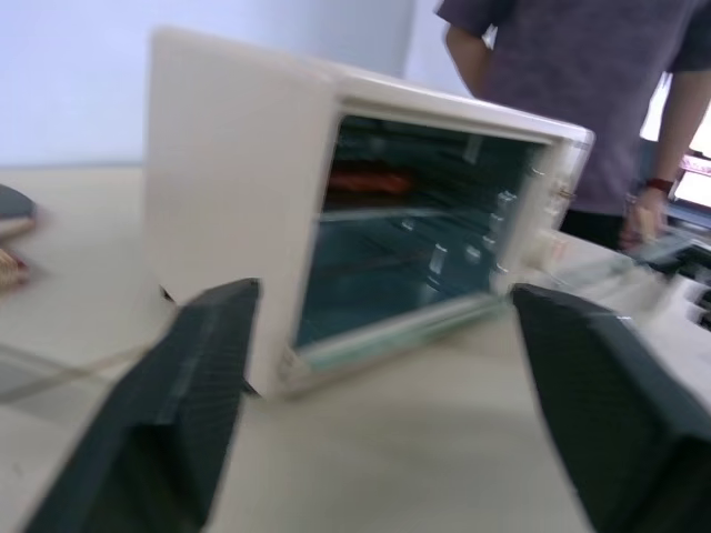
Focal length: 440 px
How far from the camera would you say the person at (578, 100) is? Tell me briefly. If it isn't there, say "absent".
From the viewpoint of this photo, the person at (578, 100) is 0.882m away.
